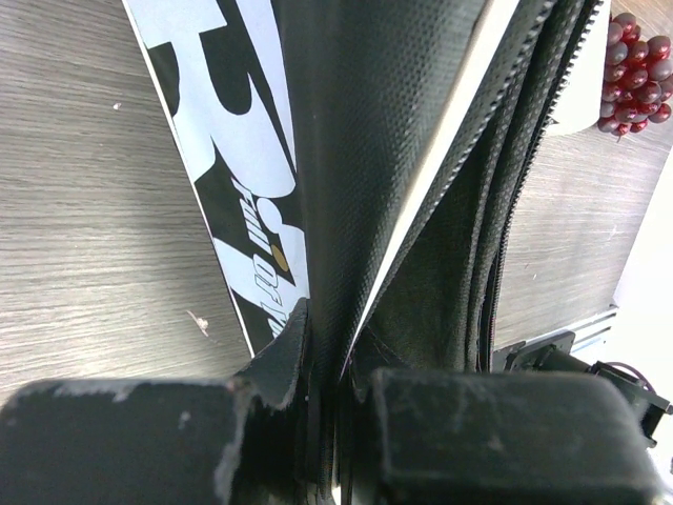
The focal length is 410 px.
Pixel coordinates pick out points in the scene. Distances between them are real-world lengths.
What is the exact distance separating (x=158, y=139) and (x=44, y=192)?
54 millimetres

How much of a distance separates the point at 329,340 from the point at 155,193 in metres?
0.153

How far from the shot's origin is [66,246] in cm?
19.1

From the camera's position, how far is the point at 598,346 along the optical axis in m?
0.811

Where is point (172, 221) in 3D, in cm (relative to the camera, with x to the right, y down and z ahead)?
(-8.7, -1.8, 21.7)

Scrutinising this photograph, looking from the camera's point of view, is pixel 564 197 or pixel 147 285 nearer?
pixel 147 285

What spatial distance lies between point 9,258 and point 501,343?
50.0cm

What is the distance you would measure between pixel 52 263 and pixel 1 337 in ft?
0.131

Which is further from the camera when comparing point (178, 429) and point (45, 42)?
point (45, 42)

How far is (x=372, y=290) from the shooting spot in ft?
0.294

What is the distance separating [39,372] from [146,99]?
14.3cm

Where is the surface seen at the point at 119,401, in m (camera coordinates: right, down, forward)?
(-0.018, 0.012, 0.033)

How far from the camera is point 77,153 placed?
0.181m

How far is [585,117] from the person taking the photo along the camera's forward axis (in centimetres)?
32.6

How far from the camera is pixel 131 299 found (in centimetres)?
21.7

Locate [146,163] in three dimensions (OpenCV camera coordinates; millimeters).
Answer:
(-93, -44, 200)

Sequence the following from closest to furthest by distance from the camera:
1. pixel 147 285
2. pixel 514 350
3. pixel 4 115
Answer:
pixel 4 115 → pixel 147 285 → pixel 514 350

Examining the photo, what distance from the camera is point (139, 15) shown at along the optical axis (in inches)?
6.79

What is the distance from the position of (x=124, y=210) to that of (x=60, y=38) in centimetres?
7.5

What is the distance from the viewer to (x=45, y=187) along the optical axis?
17.8cm

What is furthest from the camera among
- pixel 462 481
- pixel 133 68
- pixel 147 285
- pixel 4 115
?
pixel 147 285

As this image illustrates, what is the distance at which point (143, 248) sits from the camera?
8.35 inches

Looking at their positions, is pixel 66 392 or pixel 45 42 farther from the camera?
pixel 45 42
